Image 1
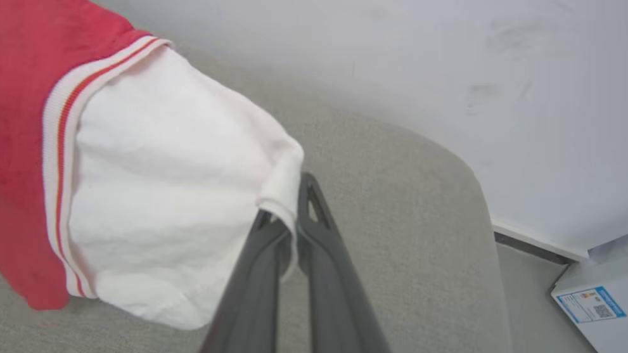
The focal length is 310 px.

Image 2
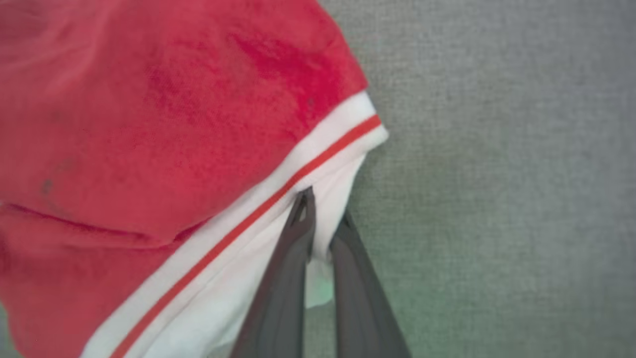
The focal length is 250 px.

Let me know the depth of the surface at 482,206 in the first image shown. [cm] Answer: about 40.3 centimeters
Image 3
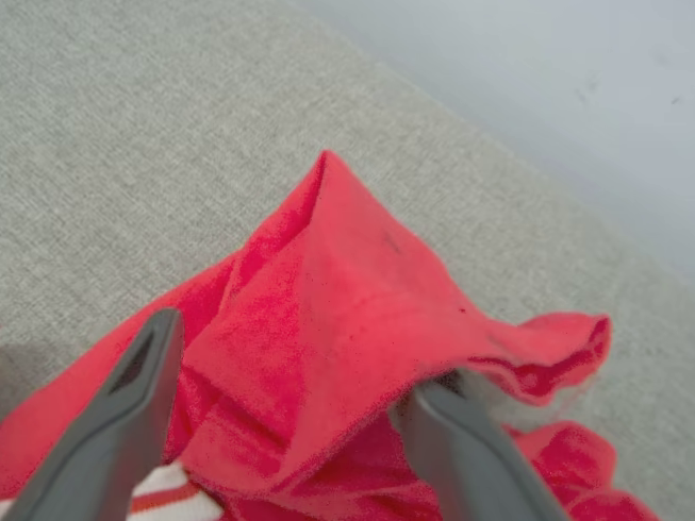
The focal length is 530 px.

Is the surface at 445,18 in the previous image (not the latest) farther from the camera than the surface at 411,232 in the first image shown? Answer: no
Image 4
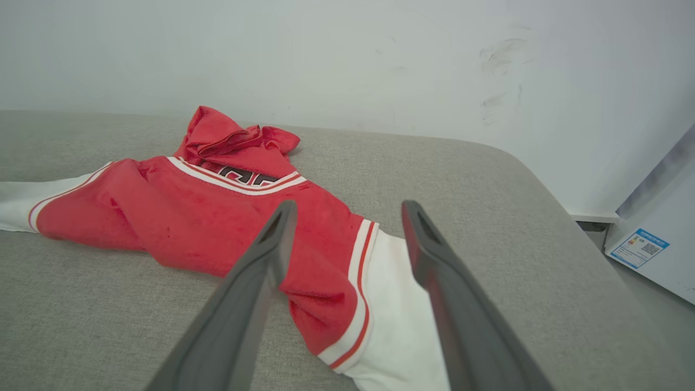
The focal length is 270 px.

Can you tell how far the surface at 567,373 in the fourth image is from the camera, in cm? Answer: about 18.7 centimeters
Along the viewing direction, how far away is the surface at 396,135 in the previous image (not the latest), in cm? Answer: about 21.8 centimeters
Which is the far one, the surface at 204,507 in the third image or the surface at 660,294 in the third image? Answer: the surface at 660,294 in the third image
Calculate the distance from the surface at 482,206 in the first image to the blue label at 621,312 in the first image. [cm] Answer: about 55.8 centimeters
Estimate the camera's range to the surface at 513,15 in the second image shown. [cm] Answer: about 11.2 centimeters
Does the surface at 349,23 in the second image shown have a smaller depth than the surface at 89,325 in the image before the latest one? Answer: yes
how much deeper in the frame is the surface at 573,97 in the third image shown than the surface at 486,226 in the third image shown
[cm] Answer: about 12.6 centimeters
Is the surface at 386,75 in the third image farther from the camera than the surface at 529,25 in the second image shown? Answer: yes
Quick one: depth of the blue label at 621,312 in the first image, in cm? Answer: about 66.2 centimeters
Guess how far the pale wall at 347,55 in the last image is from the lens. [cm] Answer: about 51.6 centimeters
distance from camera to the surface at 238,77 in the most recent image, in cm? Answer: about 54.5 centimeters
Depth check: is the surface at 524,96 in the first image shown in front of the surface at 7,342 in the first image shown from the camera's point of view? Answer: no
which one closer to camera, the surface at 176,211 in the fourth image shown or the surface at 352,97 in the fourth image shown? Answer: the surface at 176,211 in the fourth image shown
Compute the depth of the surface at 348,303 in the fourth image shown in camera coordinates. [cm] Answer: about 16.9 centimeters
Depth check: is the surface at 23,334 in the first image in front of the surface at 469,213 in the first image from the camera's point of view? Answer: yes
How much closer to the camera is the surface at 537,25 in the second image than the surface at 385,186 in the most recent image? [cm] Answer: 20.9 centimeters
